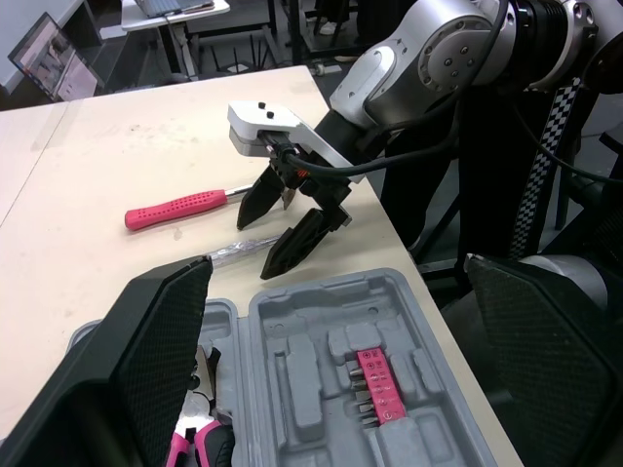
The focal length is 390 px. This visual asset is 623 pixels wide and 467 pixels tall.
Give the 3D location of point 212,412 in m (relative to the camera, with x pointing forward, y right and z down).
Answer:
(0.233, -0.061, 0.110)

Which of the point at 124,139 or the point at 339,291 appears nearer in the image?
the point at 339,291

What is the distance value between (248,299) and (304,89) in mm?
407

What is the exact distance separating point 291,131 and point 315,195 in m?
0.054

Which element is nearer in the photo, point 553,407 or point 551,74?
point 553,407

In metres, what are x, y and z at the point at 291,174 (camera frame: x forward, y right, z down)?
(0.271, -0.015, -0.042)

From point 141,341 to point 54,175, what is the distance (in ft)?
1.706

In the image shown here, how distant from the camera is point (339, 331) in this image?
10.33 inches

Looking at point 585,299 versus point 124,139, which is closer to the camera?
point 585,299

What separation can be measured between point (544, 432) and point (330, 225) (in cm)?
23.9

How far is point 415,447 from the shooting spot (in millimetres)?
205

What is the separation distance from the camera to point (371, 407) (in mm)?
227

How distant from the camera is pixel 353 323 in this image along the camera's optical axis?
0.274m

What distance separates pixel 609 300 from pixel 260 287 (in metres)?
0.336

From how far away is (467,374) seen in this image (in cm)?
23.6

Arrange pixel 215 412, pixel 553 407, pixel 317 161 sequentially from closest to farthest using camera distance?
pixel 553 407, pixel 215 412, pixel 317 161

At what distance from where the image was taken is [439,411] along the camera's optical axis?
0.222m

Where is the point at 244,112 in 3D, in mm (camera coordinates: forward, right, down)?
(251, -44, -80)

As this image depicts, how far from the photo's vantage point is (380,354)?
0.812 feet

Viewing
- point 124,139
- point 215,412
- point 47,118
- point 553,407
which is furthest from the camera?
point 47,118

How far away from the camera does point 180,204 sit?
38.4 cm

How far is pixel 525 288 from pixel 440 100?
23.1cm

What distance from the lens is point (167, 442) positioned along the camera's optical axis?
0.237 feet
